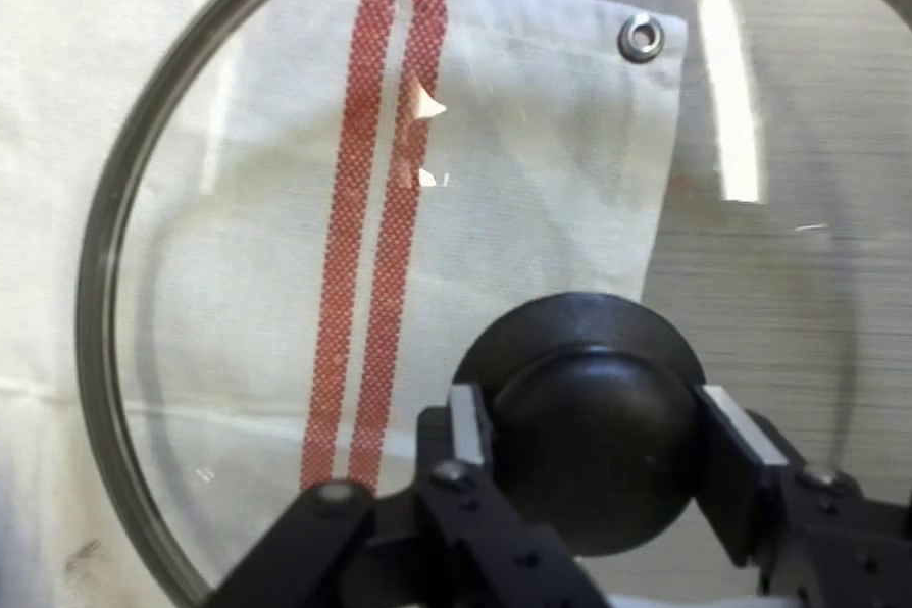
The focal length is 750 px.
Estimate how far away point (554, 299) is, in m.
0.17
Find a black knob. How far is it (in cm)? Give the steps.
Position in the image: (592, 453)
Edge pixels: (547, 296), (645, 542)
Span in the image = √((645 - 547)² + (542 - 296)²) = 265 px
True span ≈ 5.6 cm
Depth = focal length · true span / span in the image = 750 · 5.6 / 265 = 15.8 cm
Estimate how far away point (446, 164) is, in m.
0.21
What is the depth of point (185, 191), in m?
0.21
